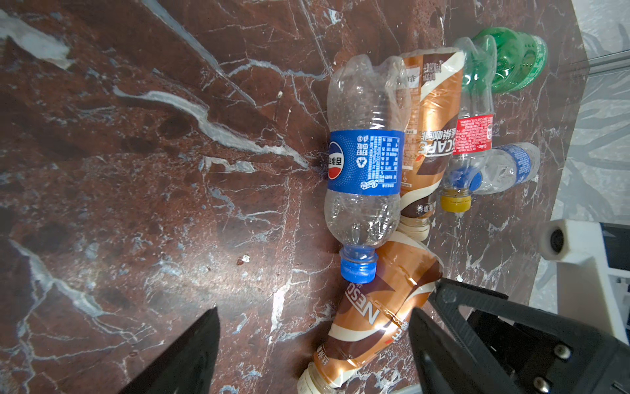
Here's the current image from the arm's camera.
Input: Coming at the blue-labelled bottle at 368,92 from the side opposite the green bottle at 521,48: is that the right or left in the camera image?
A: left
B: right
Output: A: left
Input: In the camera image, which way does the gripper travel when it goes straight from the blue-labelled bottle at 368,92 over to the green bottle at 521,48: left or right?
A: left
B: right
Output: B: right
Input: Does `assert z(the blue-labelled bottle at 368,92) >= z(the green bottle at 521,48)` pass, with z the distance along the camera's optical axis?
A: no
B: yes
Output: A: no
